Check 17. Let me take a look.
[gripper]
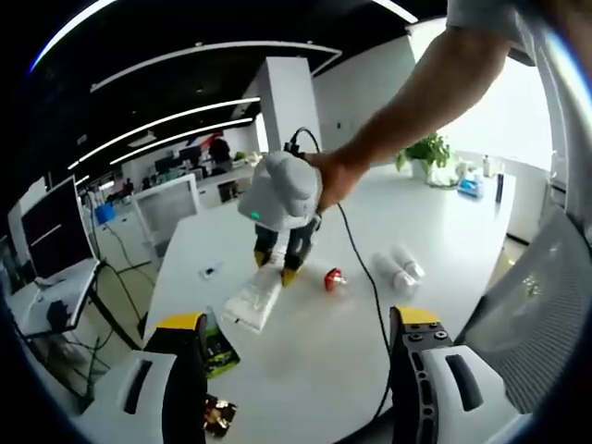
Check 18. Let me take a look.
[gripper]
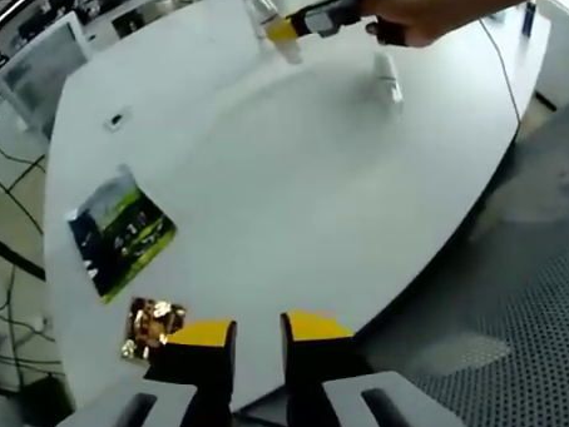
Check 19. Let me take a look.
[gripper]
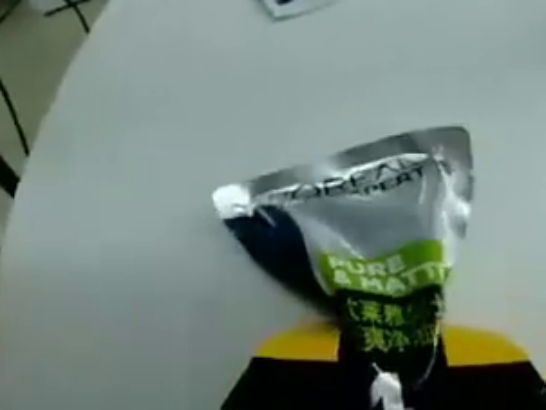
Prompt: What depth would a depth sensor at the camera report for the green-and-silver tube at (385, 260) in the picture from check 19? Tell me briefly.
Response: Depth: 0.113 m.

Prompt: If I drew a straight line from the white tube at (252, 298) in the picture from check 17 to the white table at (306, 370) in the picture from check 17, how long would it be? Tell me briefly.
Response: About 0.127 m, straight-line.

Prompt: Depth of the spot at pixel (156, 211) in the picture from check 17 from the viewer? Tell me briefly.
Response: Roughly 0.950 m.

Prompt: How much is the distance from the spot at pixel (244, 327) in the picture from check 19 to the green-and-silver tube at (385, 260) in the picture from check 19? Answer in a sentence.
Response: It comes to 0.062 m.

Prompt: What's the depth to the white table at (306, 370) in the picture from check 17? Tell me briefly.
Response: About 0.211 m.

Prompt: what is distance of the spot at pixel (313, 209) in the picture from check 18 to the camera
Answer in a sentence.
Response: The spot at pixel (313, 209) in the picture from check 18 sits about 0.239 m away.

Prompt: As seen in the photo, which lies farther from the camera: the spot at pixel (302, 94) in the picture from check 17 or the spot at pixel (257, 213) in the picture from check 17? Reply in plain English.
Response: Probably the spot at pixel (302, 94) in the picture from check 17.

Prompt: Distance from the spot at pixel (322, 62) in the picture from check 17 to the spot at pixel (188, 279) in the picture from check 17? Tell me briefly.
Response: 4.038 m or so.

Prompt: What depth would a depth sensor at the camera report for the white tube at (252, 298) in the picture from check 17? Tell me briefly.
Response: Roughly 0.228 m from the viewpoint.

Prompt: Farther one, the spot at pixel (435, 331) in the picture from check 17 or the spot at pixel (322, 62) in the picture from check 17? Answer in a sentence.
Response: The spot at pixel (322, 62) in the picture from check 17 sits farther back.

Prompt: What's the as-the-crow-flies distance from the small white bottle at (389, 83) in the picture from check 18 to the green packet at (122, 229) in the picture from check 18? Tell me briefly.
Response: Around 0.355 m, point to point.

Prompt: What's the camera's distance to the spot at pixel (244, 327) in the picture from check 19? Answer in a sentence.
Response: That's 0.143 m.

